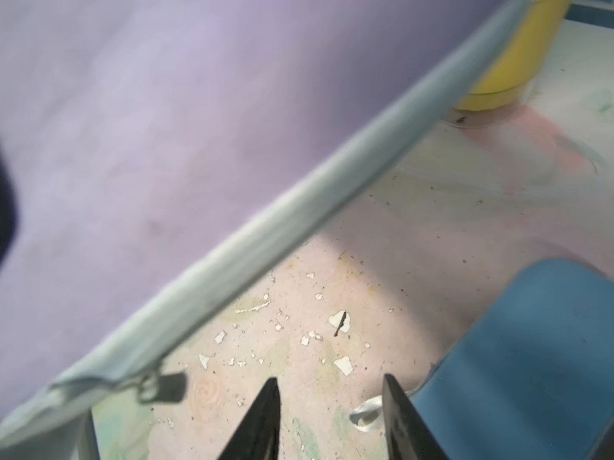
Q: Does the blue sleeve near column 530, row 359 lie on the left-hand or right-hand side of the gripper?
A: right
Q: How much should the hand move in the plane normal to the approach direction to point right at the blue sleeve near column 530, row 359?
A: 129 mm right / 48 mm down
